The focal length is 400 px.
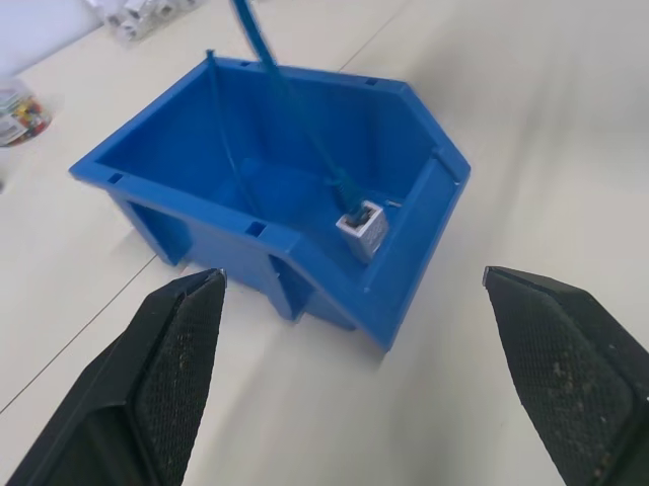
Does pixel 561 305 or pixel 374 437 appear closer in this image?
pixel 561 305

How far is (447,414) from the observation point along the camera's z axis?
17.9cm

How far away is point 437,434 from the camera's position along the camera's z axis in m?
0.175

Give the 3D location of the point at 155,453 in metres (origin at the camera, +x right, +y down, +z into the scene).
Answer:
(-0.027, 0.034, 0.063)

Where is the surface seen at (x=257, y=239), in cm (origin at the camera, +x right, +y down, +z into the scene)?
(-2.7, -0.2, 15.8)

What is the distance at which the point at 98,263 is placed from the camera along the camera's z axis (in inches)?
11.22

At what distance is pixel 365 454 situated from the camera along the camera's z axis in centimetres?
17.5

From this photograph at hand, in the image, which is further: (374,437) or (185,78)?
(185,78)

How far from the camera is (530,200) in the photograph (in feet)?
0.844

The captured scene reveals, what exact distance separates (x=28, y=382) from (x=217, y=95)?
21.5cm

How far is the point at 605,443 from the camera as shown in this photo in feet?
0.202

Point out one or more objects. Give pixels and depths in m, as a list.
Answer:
- white coupler (366,228): 0.211 m

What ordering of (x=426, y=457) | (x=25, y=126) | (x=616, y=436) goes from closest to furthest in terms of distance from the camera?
(x=616, y=436) < (x=426, y=457) < (x=25, y=126)

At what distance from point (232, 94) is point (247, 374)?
18.3 centimetres

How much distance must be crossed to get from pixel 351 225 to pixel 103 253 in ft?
0.631

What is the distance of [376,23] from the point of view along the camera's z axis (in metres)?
0.453

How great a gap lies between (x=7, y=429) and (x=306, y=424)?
0.170 meters

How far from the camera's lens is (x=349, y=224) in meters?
0.215
